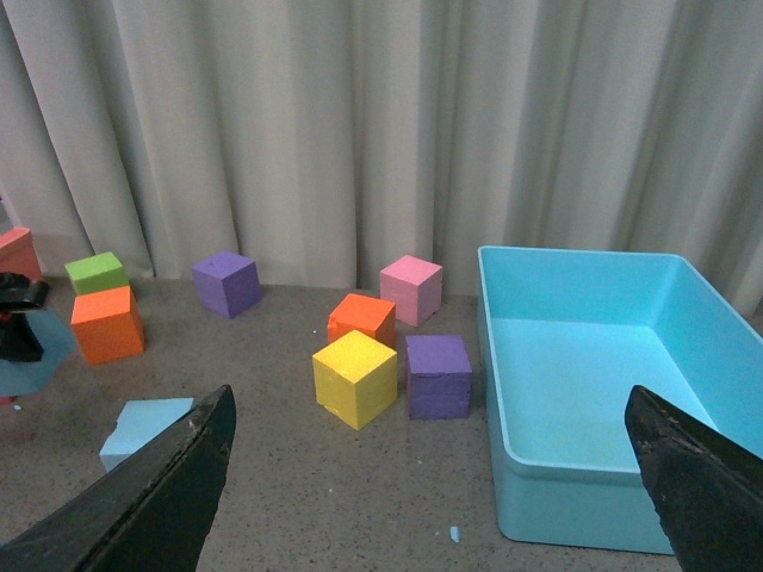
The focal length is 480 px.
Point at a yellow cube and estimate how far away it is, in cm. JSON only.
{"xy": [355, 368], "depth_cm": 44.1}
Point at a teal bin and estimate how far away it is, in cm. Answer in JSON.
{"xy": [578, 327], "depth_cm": 60.6}
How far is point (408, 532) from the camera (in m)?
0.368
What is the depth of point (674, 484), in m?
0.085
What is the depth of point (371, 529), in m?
0.370
